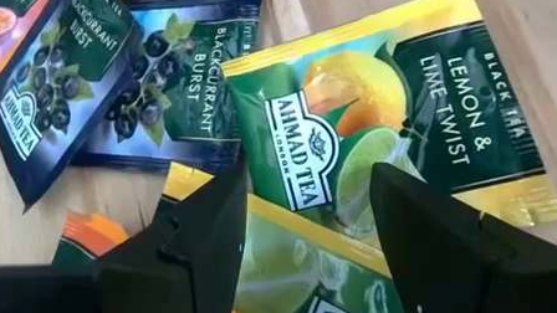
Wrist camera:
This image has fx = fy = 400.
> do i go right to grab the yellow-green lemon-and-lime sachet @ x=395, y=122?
Yep.
